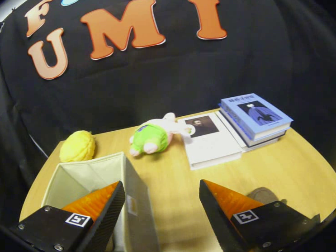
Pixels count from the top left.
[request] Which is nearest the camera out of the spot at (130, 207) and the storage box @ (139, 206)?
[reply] spot at (130, 207)
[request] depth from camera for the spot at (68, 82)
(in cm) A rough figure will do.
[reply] 63
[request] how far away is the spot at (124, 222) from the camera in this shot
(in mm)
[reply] 150
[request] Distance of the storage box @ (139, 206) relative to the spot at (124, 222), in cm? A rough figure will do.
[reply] 9
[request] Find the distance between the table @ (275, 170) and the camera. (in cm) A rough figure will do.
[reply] 33
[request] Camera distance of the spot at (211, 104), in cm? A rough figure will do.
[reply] 79
